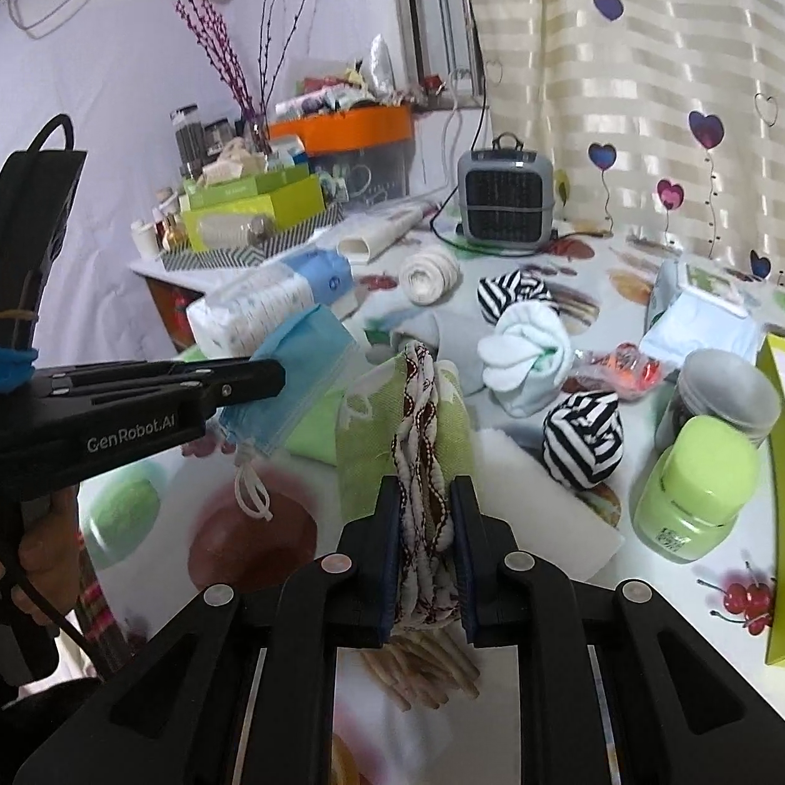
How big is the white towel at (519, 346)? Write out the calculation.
True span ~ 5.9 cm
Edges: (499, 319), (556, 396)
Span in the image = sqrt((556 - 499)**2 + (396 - 319)**2) = 96 px
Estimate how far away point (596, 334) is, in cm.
31.0
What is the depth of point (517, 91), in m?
0.459
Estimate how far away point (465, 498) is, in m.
0.105
